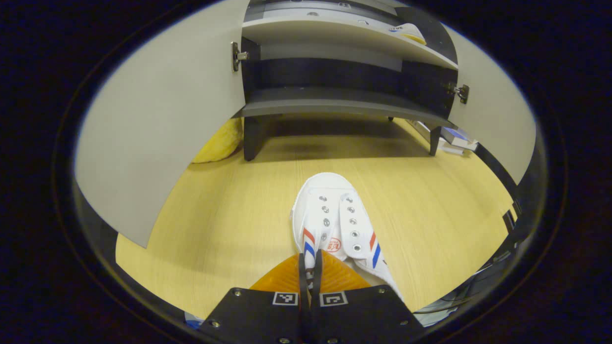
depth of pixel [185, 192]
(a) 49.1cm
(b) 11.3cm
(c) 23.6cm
(c) 23.6cm
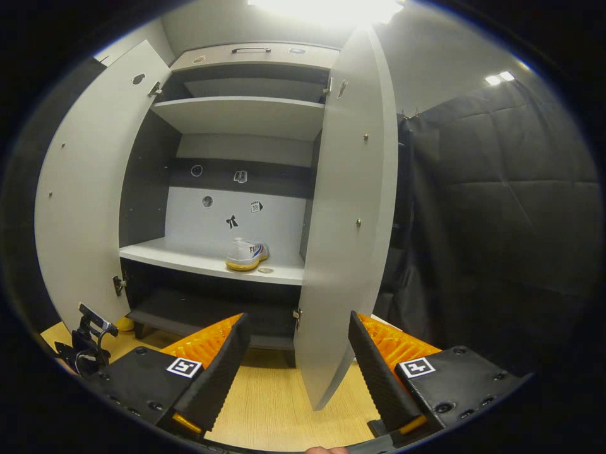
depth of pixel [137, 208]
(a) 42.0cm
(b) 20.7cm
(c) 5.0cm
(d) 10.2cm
(a) 42.0cm
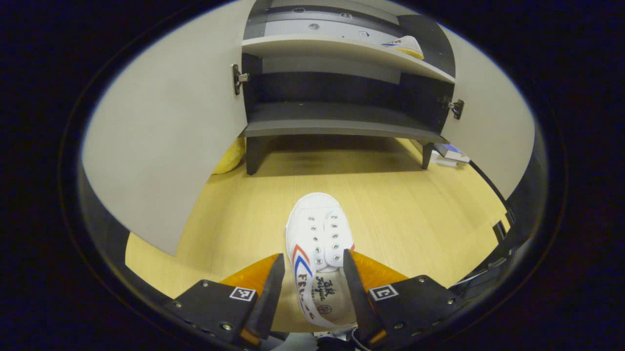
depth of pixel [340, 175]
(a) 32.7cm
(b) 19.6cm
(a) 32.7cm
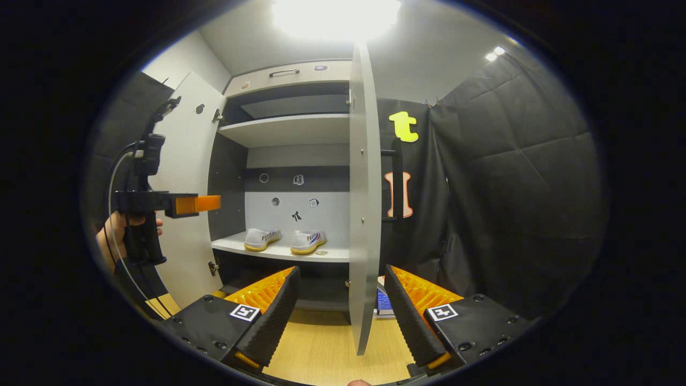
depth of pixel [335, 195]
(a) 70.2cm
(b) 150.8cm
(a) 70.2cm
